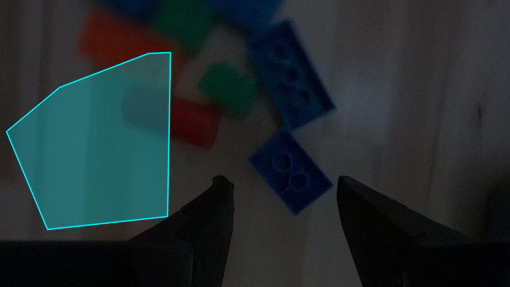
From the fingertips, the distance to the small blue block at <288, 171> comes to 5.5 centimetres.
